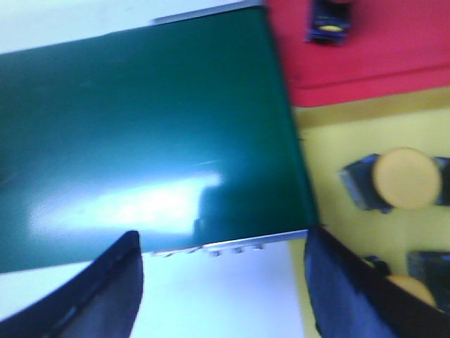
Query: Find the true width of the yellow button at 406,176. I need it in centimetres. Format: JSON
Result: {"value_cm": 3.9}
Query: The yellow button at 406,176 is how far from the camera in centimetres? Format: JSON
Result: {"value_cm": 21.0}
